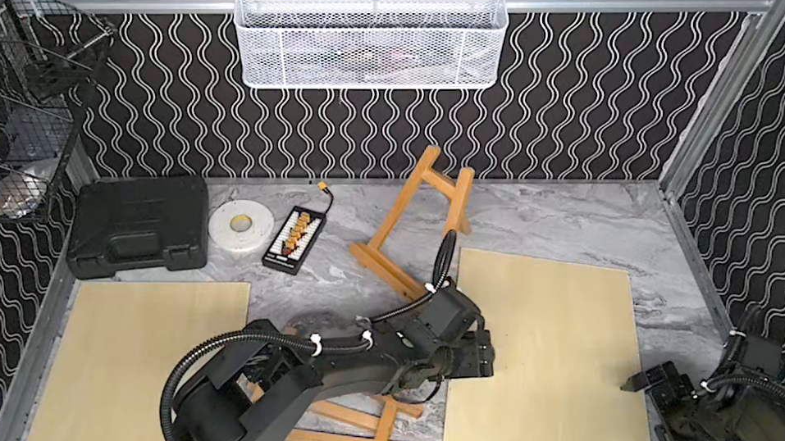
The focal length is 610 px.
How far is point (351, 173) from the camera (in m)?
1.267
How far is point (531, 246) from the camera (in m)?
1.137
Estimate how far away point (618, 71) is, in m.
1.078
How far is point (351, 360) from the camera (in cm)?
62.6
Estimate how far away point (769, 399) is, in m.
0.605
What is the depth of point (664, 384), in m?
0.816
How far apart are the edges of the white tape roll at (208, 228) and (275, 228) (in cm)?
12.5
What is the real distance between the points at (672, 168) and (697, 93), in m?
0.173
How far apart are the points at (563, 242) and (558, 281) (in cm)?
9.2
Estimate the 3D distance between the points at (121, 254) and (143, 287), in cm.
7.0
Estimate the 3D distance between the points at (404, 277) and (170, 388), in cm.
56.9
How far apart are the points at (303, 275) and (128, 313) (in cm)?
30.7
